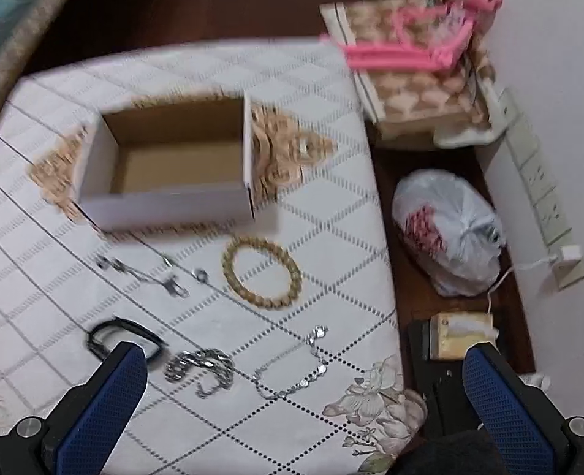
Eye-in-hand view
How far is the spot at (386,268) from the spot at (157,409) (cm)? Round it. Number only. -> 27
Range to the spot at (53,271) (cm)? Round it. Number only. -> 37
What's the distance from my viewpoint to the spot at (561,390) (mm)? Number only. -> 575
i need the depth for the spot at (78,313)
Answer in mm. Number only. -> 356
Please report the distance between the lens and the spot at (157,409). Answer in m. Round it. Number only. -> 0.32
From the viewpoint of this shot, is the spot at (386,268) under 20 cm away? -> no
